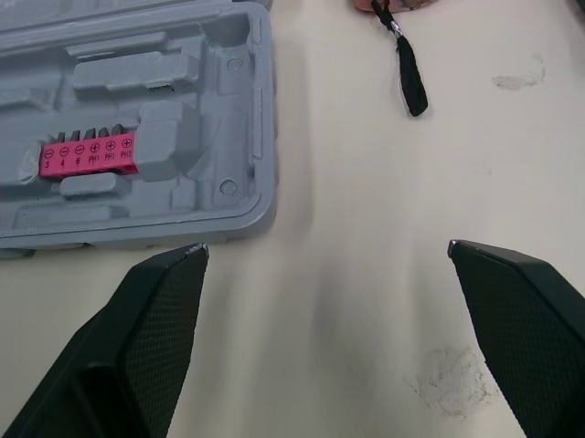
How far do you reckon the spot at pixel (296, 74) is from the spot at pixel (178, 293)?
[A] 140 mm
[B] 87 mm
A
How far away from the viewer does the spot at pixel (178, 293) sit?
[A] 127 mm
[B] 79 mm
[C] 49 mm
B
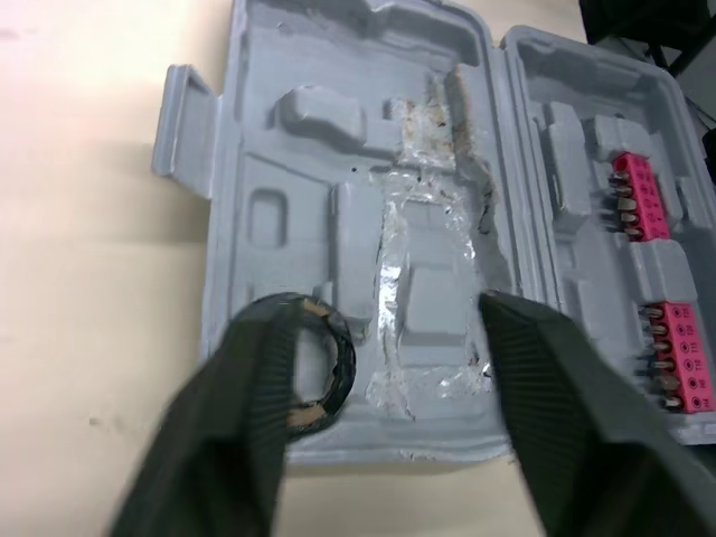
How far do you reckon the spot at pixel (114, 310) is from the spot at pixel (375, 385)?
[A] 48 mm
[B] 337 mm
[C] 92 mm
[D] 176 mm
C
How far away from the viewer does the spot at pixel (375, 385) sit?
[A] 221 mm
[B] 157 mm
B
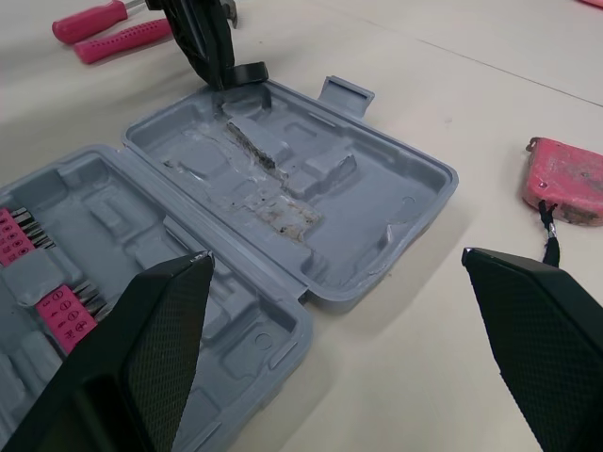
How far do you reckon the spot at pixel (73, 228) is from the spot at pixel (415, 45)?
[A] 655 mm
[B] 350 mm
B
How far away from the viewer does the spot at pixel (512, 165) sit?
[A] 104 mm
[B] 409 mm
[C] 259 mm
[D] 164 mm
C
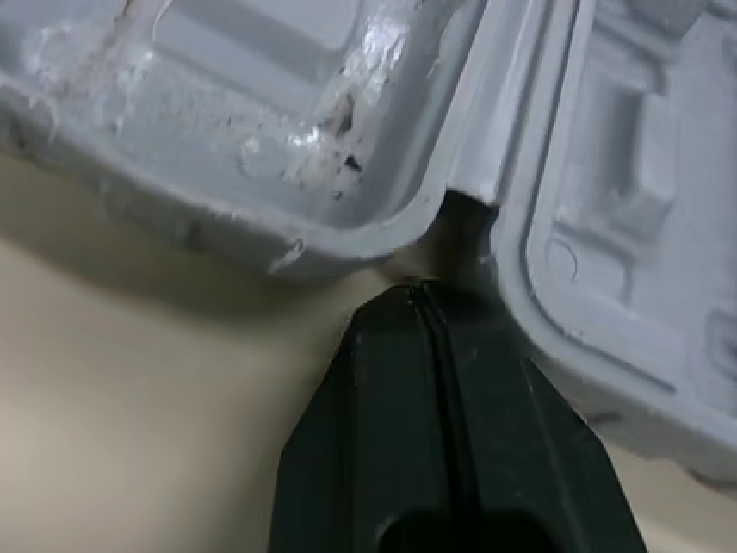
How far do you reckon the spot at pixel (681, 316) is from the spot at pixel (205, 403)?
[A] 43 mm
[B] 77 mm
B
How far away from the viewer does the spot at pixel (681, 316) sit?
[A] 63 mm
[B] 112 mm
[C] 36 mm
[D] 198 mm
B
